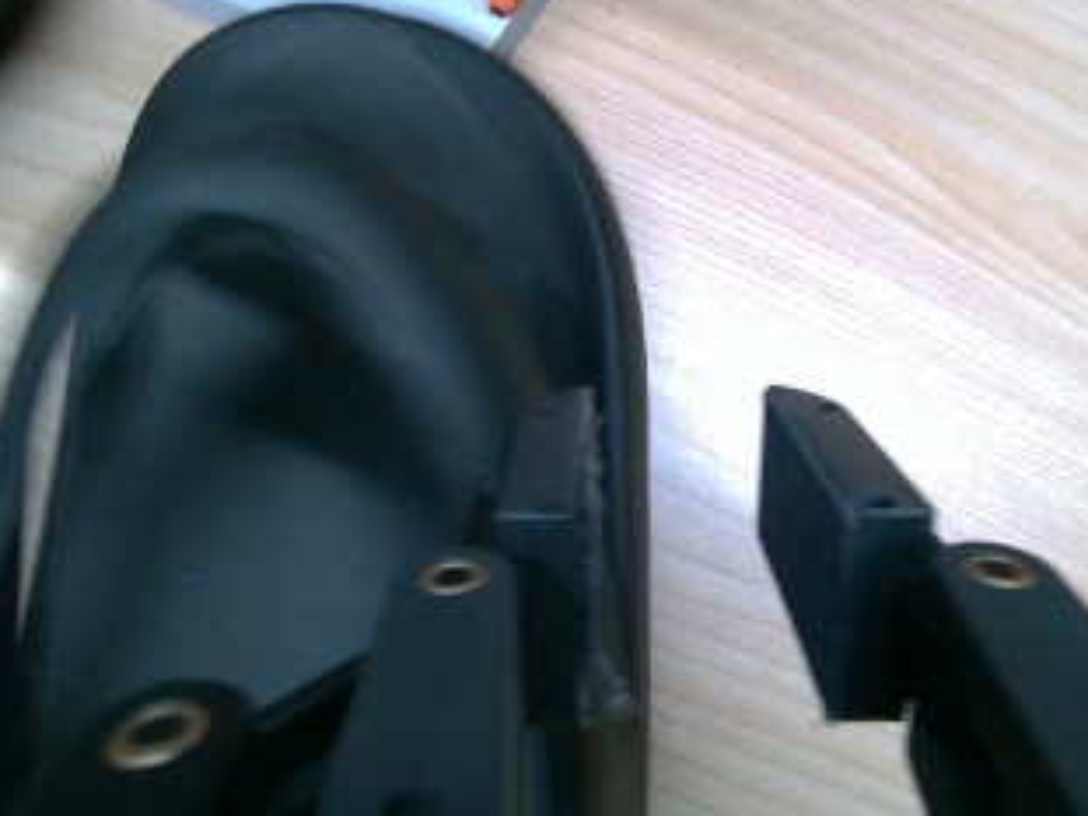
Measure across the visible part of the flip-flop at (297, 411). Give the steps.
True size: about 13.1 cm
Opposite edges: (5, 411), (641, 411)
Size in pixels = 641 - 5 = 636 px
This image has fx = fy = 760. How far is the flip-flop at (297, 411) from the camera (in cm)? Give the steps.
Distance = focal length * true size / size in pixels = 760 * 13.1 / 636 = 15.7 cm
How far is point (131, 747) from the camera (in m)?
0.054
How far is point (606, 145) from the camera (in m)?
0.203
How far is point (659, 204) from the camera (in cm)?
19.9
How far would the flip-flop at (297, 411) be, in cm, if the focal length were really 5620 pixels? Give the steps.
Distance = focal length * true size / size in pixels = 5620 * 13.1 / 636 = 115.8 cm
